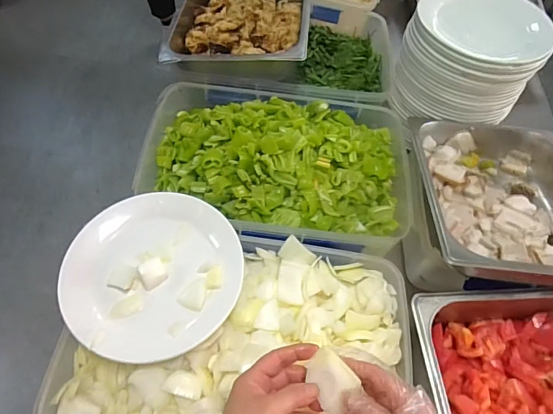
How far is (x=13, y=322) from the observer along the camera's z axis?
1.889 metres

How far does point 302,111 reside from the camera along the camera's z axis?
0.760 metres

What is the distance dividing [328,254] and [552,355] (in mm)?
365

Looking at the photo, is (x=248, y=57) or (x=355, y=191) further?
(x=248, y=57)

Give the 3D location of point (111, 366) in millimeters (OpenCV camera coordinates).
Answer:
(-219, 211, 563)

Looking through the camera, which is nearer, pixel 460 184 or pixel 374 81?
pixel 460 184

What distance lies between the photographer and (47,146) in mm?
2386

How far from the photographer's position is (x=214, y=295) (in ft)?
1.791

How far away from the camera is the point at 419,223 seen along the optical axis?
66.4 centimetres

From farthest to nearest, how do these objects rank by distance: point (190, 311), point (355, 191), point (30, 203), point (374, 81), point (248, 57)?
point (30, 203), point (374, 81), point (248, 57), point (355, 191), point (190, 311)

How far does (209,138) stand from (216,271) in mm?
252

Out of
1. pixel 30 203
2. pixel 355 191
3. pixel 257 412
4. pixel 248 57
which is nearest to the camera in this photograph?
pixel 257 412

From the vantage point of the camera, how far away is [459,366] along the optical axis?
2.036 feet

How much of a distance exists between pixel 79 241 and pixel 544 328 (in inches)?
27.02

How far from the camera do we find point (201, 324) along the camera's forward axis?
52.5 cm

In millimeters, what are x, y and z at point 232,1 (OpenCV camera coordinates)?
(-96, -450, 917)

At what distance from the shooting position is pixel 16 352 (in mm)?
1822

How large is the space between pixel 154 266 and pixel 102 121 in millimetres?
2013

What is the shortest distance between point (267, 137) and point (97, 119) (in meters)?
1.989

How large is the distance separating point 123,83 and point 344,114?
2.007 metres

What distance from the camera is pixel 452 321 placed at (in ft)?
2.109

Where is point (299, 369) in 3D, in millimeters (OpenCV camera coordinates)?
(24, 167, 438)

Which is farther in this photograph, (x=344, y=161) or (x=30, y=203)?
(x=30, y=203)
